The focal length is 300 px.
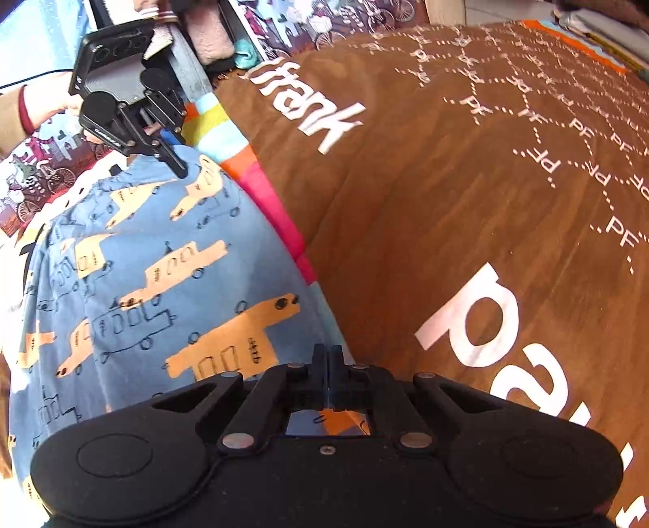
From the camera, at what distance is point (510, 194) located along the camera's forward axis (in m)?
0.199

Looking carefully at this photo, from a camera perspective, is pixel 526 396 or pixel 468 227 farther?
pixel 468 227

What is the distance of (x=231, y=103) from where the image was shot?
1.102ft

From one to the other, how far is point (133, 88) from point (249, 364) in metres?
0.315

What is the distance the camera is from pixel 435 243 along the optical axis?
191 millimetres

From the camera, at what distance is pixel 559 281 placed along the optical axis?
0.519 ft

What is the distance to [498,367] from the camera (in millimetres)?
145

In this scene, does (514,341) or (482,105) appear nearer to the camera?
(514,341)

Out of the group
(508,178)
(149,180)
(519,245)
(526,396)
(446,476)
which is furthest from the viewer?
(149,180)

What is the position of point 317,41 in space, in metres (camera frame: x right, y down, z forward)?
(-0.032, -0.690, 0.678)

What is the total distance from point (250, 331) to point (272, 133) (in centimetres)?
21.6

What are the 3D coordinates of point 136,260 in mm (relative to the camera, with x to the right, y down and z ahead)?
(-171, -17, 230)

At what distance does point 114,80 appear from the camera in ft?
0.699

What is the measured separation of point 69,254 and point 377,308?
12.62 inches

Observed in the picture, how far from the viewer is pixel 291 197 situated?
23.6 centimetres

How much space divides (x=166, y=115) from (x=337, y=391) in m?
0.323

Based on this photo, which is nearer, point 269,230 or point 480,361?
point 480,361

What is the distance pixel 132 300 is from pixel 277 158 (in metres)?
0.181

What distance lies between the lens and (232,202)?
0.243m

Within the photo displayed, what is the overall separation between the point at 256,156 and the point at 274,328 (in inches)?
7.19

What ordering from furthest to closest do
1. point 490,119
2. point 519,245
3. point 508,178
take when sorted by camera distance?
point 490,119 > point 508,178 > point 519,245

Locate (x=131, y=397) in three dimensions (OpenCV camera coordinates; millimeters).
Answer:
(-138, 82, 167)

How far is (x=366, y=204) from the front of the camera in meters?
0.218
